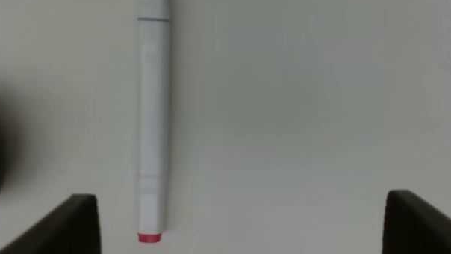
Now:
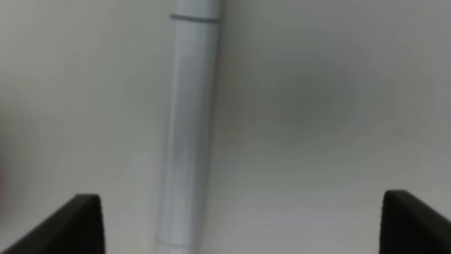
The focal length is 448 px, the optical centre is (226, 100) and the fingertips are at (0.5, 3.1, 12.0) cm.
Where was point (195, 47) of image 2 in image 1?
[154, 41]
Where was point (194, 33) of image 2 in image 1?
[152, 30]
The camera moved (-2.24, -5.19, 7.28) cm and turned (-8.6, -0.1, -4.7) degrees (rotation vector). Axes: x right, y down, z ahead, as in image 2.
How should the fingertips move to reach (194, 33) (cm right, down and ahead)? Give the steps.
Same point in image 1: (152, 30)
Lens distortion: small
Corrected for the turn = (152, 30) rotated by (8.6, 0.1, 4.7) degrees = (159, -47)
Parallax in y = -47 - 33 = -80 px
Pixels from centre = -47 - 100 = -147 px
Depth = (focal length · move down - pixels from centre · move ahead) / parallax = (448 · (-5.19) - (-147) · 7.28) / (-80) = (-2325.12 - (-1070.16)) / (-80) = -1254.96 / (-80) = 15.7 cm
Right of the camera = (x - centre x) · depth / focal length = (194 - 226) · 15.7 / 448 = -1.1 cm
Down from the camera = (y - centre y) · depth / focal length = (33 - 100) · 15.7 / 448 = -2.3 cm
From the fingertips = (right, down, depth) - fingertips = (-1.1, -2.3, 15.7) - (0.5, 3.1, 12.0) = (-1.6, -5.4, 3.7) cm
Between the fingers? no
